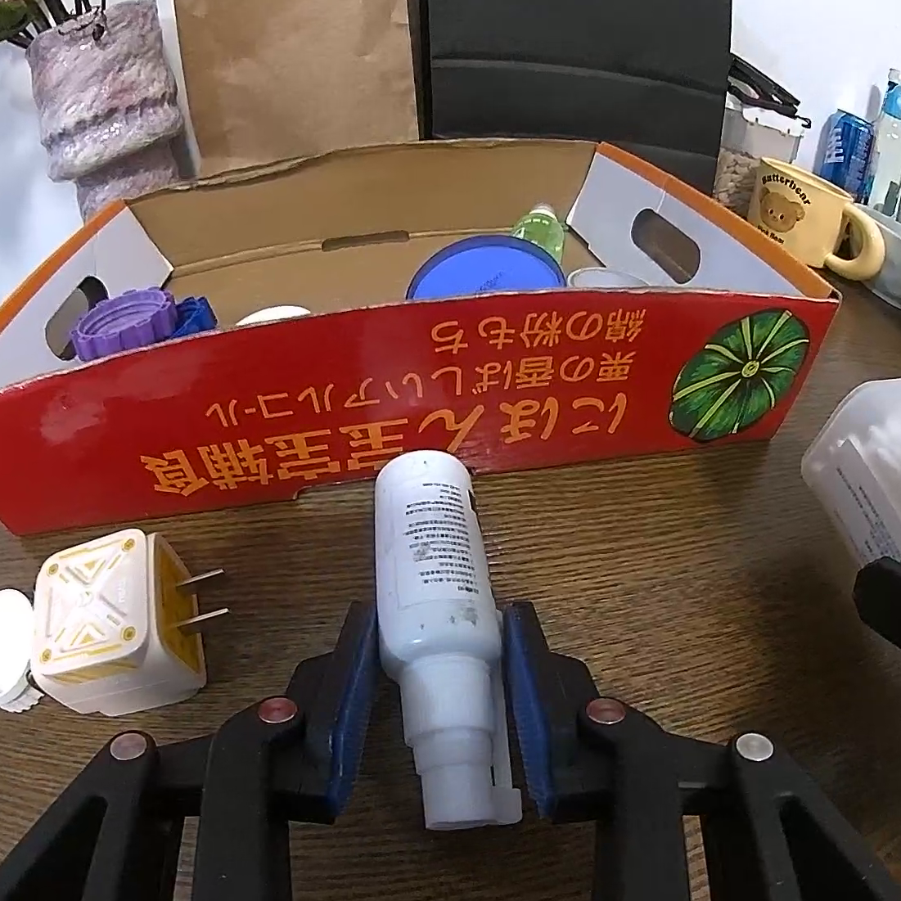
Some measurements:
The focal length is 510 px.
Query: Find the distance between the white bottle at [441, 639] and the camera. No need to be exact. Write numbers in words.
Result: one hundred millimetres
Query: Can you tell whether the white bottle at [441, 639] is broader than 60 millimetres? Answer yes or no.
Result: no
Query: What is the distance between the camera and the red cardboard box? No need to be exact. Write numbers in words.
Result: one hundred thirty-seven millimetres
